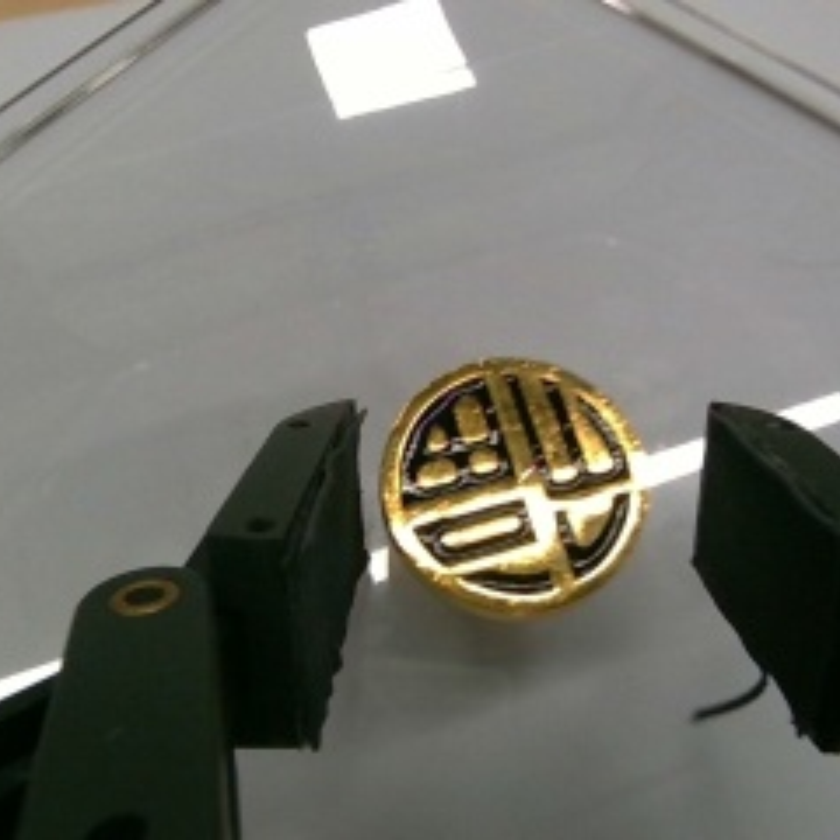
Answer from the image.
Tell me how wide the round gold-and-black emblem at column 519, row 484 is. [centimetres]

Something like 3.2 cm.

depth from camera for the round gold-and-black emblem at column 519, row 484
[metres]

0.093 m from the camera.

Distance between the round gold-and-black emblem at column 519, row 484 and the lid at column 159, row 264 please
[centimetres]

Around 9.2 cm, point to point.

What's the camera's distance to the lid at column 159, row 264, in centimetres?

Around 14.5 cm.

